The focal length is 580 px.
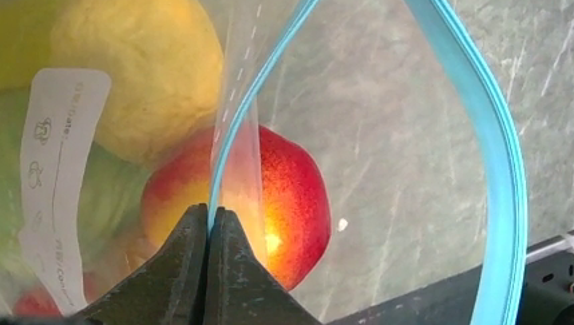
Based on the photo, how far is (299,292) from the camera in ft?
1.396

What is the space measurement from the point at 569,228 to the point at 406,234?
214 millimetres

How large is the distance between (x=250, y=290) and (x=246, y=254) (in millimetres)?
18

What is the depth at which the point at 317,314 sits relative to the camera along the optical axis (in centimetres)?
43.7

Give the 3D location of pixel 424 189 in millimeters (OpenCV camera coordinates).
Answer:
(111, 21, 481)

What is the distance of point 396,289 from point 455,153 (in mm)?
123

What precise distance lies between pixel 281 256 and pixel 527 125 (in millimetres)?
405

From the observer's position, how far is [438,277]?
1.643 ft

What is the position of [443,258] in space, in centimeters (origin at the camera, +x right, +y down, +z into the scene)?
(13.1, 8.1, 50.0)

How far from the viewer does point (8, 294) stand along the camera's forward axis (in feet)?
0.987

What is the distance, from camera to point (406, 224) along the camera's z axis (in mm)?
474

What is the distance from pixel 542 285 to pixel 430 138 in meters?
0.201

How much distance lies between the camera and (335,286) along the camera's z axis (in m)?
0.442

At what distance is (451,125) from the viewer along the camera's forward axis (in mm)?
489

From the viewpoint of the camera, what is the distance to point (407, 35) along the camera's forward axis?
45.4 cm

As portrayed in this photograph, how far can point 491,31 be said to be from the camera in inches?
19.79

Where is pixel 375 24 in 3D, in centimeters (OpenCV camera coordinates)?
(6.5, -10.3, 43.6)

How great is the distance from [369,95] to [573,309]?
238mm
